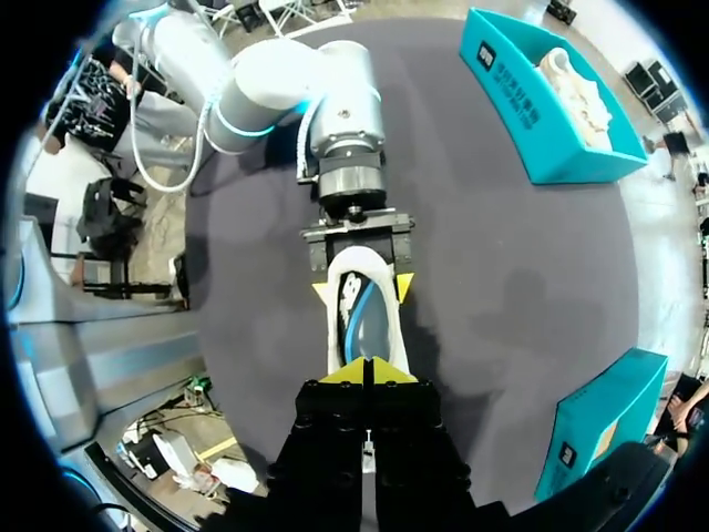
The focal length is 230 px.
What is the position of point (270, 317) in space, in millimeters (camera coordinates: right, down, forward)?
(-151, 69, 329)

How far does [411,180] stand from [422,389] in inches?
11.89

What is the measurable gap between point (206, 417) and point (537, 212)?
2.022 meters

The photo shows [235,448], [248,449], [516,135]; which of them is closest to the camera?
[516,135]

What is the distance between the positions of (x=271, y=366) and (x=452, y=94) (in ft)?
1.871

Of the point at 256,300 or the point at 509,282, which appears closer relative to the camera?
the point at 509,282

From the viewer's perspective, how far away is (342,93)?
21.8 cm

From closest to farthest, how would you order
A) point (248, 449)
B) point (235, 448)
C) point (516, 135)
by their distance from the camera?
point (516, 135)
point (248, 449)
point (235, 448)

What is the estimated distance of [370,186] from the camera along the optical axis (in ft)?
0.651

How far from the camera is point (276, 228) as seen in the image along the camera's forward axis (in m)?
0.334

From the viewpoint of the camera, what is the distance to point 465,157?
31.5 centimetres

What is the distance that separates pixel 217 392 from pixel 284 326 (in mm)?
223

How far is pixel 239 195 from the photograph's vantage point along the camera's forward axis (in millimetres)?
343

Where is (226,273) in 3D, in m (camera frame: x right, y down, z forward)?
(-0.241, 0.001, 0.339)

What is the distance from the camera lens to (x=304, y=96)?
0.682ft

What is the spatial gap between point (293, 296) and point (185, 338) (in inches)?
21.45

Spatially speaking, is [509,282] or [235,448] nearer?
[509,282]

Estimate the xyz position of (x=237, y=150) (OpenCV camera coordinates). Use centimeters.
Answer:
(-19.4, -17.9, 26.7)

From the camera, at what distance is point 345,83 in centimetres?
21.5

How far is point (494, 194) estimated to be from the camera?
309mm

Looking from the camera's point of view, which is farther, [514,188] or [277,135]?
[277,135]

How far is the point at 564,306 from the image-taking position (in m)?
0.292

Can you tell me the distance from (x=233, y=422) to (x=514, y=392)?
51.9 centimetres
